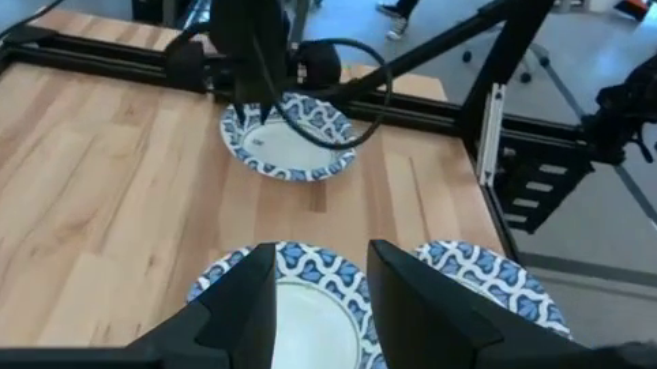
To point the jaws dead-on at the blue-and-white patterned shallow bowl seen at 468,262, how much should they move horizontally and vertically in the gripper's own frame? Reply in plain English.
20.1 centimetres right and 19.7 centimetres down in the tool frame.
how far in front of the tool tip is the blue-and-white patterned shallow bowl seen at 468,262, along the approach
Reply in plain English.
Estimated 34.1 centimetres.
